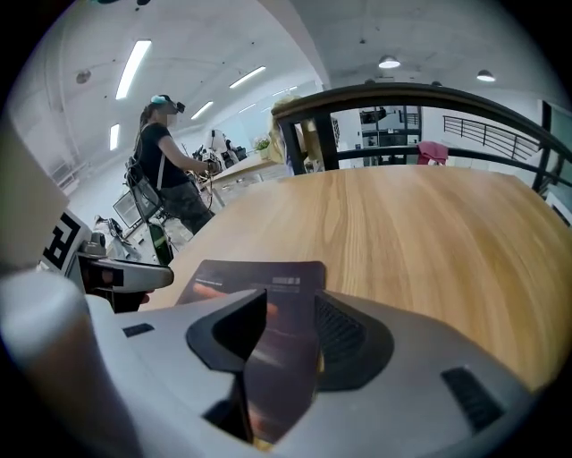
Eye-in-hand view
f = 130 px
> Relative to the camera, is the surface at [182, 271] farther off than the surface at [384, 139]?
no
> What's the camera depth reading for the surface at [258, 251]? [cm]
22 cm
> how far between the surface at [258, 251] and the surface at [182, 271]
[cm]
19 cm
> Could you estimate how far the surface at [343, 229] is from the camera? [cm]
21 cm
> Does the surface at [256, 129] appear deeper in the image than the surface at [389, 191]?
yes
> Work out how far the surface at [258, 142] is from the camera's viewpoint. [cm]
94 cm
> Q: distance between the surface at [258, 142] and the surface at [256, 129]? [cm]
439 cm
